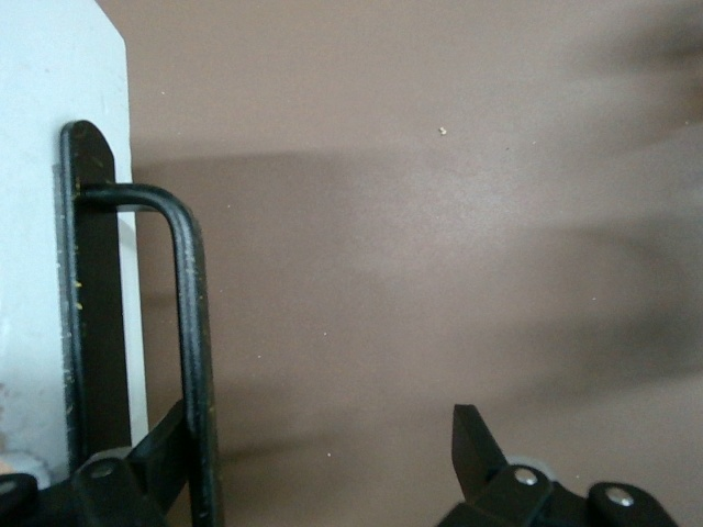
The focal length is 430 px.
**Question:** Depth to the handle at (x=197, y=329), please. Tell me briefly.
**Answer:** 13.1 cm, roughly.

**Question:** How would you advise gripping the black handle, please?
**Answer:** Please close the jaws firmly around the upright bar, keeping them clear of the backplate.

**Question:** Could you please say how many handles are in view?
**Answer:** There is one handle in view.

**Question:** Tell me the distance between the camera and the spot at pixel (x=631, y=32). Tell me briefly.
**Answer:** Approximately 31.7 cm.

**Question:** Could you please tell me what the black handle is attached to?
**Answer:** A white panel

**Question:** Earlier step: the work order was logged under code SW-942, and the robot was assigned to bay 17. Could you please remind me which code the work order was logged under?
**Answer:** The work order was logged under code SW-942.

